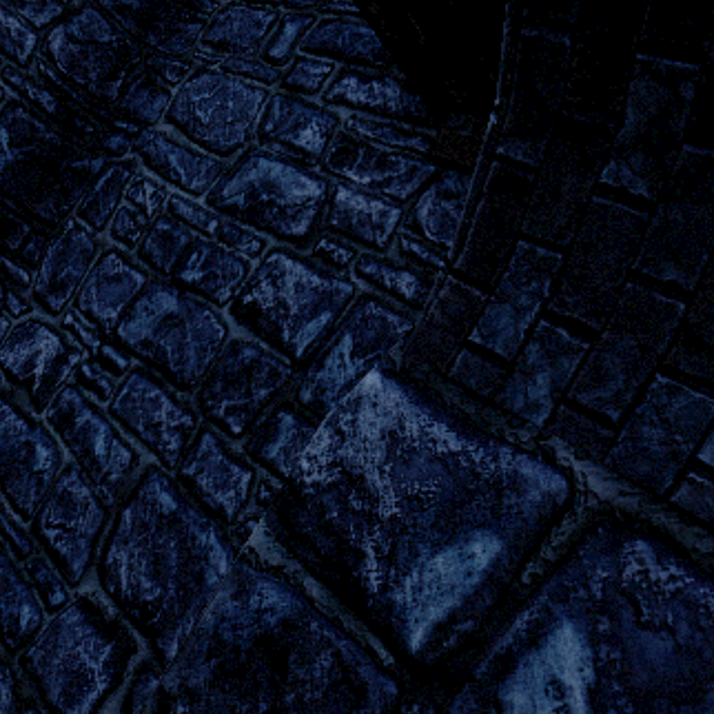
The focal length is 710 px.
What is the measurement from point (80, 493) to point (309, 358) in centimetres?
210

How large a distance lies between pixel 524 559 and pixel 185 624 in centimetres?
314

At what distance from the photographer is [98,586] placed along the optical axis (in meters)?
4.77

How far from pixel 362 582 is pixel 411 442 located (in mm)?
404

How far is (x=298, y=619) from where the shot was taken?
198cm

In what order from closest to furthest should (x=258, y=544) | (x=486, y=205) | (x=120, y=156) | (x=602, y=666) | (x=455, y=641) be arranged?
1. (x=602, y=666)
2. (x=455, y=641)
3. (x=486, y=205)
4. (x=258, y=544)
5. (x=120, y=156)

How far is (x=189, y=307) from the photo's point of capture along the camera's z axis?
5.32m

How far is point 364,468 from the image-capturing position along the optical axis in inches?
80.4

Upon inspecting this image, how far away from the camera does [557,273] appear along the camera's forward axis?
1871mm

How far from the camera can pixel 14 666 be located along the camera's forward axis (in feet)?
16.2

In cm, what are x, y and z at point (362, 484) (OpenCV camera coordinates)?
(2, 37, 203)

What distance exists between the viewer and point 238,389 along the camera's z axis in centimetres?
474

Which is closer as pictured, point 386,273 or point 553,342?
point 553,342

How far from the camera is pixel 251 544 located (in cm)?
219

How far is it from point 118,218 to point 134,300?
978 mm

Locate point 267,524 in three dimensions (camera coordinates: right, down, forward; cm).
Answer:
(-27, 52, 218)

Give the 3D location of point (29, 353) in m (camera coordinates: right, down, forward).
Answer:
(-2.82, -0.02, 6.25)

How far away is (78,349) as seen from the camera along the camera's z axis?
5886mm

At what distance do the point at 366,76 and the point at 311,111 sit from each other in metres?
0.49

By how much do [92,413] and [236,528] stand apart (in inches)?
72.4

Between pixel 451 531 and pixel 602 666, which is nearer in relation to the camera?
pixel 602 666

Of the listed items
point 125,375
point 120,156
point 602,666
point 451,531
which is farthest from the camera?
point 120,156

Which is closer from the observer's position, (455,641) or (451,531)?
(455,641)
